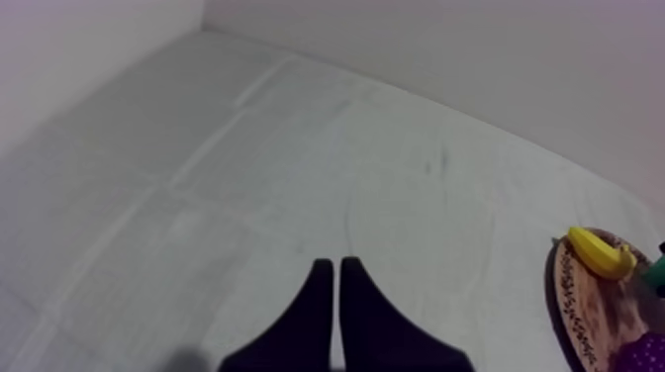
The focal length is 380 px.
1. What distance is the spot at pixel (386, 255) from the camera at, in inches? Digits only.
14.7
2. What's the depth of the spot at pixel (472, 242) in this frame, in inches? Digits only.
16.3
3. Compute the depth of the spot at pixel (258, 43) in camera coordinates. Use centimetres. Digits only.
67.0
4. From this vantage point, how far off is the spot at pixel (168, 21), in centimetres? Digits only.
57.7
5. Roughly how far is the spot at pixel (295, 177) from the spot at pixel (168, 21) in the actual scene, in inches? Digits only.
15.8
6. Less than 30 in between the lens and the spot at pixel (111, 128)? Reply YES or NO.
YES
